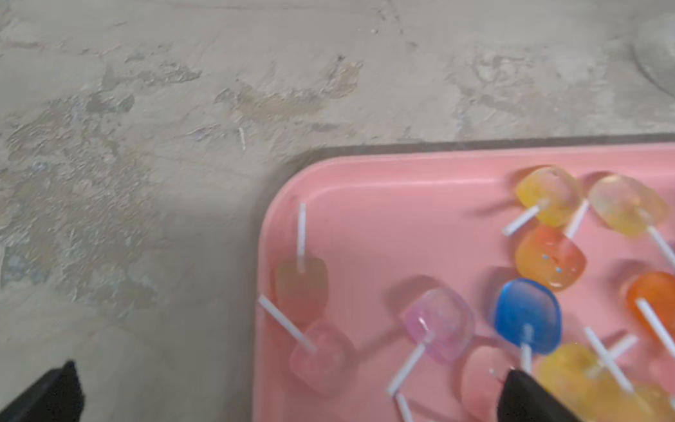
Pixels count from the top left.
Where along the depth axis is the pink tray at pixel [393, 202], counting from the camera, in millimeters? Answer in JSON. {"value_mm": 179}
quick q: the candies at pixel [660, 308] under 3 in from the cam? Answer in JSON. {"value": false}
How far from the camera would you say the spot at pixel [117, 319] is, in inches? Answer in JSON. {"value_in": 6.6}
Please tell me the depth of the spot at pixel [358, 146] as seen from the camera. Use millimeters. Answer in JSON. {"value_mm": 195}
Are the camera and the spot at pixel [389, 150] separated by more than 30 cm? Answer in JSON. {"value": false}
